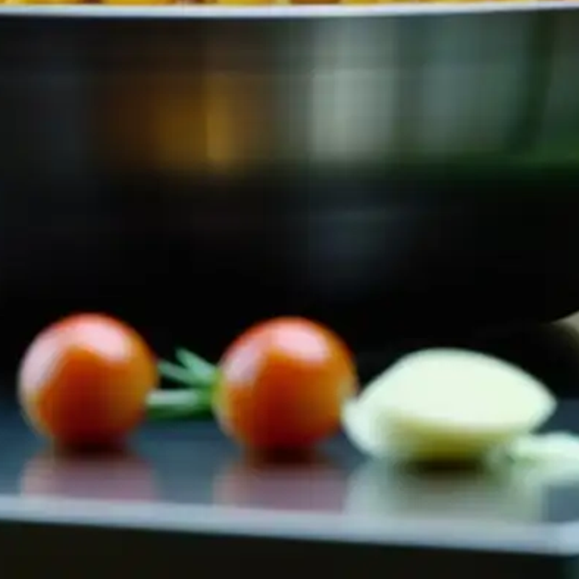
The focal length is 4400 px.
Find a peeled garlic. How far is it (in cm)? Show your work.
Pixel: (446, 407)
Endpoints: (344, 421), (551, 396)
Apparent span = sqrt((551 - 344)**2 + (421 - 396)**2) = 209 px
True span ~ 4.1 cm
Distance from the camera = focal length * true span / apparent span = 4400 * 4.1 / 209 = 86.3 cm
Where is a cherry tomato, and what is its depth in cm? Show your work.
Pixel: (284, 387)
Endpoints: (224, 432), (343, 341)
Apparent span = sqrt((343 - 224)**2 + (432 - 341)**2) = 150 px
True span ~ 3.0 cm
Distance from the camera = focal length * true span / apparent span = 4400 * 3.0 / 150 = 88.0 cm
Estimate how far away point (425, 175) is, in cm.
93.1
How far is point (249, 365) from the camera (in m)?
0.869
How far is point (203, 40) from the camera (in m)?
0.899
